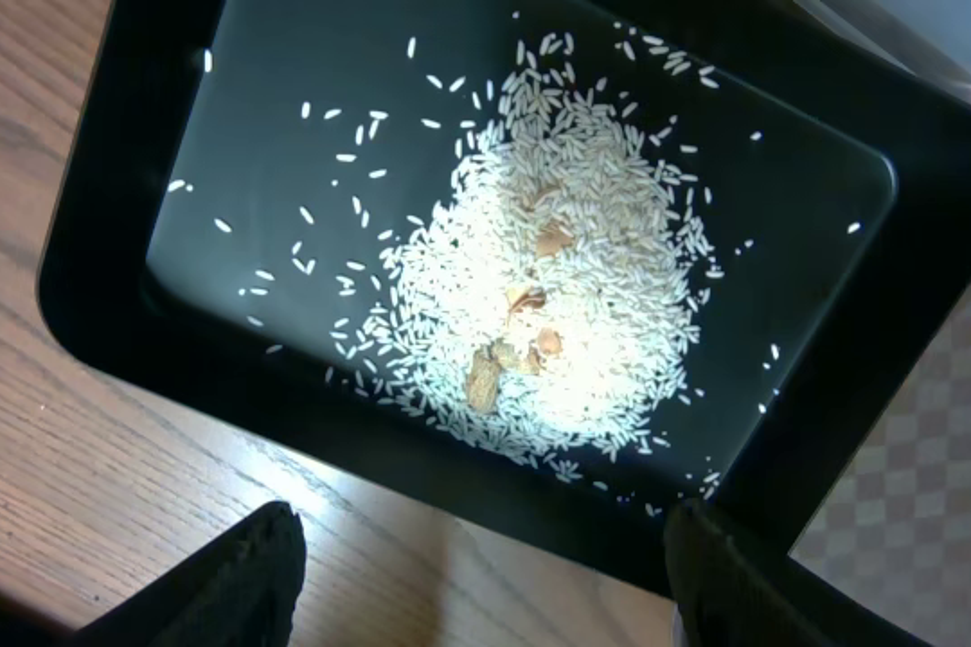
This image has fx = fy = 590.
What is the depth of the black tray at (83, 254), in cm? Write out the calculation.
True size ≈ 28.4 cm
Opposite edges: (63, 184), (918, 358)
Size in pixels = √((918 − 63)² + (358 − 184)²) = 873 px
Distance from the camera = focal length × true size ÷ size in pixels = 590 × 28.4 ÷ 873 = 19.2 cm
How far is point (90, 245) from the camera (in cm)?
19.9
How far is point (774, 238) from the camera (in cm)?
22.2
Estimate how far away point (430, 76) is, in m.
0.207
